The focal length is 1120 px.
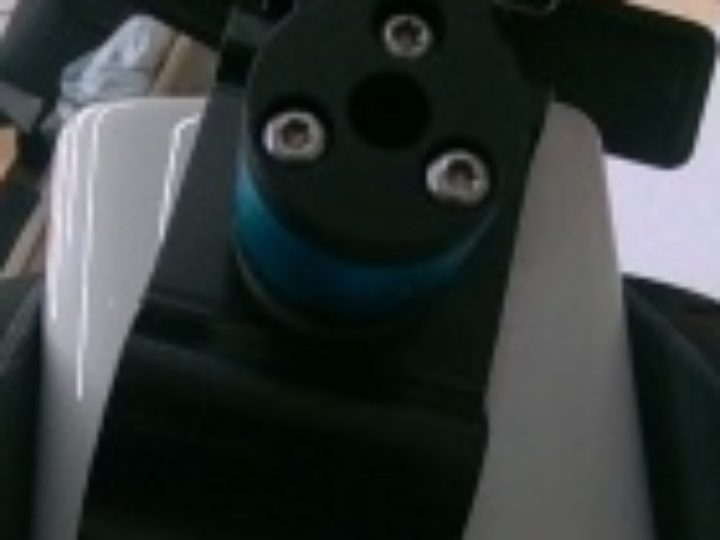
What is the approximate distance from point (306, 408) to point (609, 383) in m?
0.025

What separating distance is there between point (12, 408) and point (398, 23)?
4.3cm

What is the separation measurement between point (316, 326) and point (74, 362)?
0.80 inches

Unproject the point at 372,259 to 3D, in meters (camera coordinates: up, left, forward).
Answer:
(0.001, -0.001, 0.086)

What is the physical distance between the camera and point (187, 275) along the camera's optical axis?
0.309ft

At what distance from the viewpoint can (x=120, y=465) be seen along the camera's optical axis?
0.081 metres

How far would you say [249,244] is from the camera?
0.307ft

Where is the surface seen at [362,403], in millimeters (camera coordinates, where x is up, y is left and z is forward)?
(-11, 0, 95)

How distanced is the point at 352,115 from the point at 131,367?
1.03 inches

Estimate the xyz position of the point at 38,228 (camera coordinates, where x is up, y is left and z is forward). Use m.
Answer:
(0.105, 0.828, 2.804)

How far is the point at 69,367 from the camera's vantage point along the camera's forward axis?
8.9 centimetres

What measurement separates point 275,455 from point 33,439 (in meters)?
0.020

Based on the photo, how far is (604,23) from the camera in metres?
0.148

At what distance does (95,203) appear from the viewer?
9.4cm

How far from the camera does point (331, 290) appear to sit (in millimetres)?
91

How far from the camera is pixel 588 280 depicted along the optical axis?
9.6 centimetres

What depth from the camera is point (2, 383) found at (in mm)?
80

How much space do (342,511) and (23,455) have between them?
2.5 centimetres
